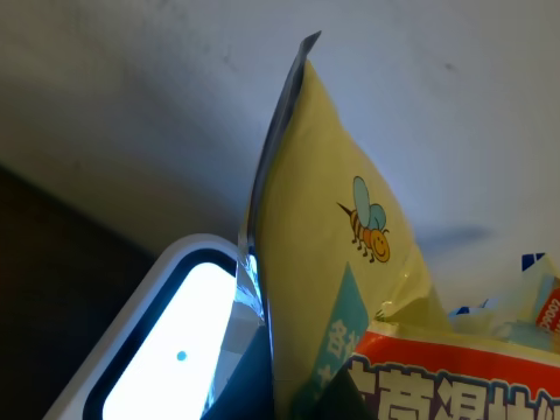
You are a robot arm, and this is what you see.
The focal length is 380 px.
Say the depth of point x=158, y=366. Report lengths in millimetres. 155 mm.
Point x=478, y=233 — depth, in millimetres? 191 mm.
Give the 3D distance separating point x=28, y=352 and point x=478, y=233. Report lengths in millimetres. 234 mm.
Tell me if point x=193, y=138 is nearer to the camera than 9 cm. No.
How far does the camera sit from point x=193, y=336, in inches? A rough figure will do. 7 in.
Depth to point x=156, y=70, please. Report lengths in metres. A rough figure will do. 0.17 m.
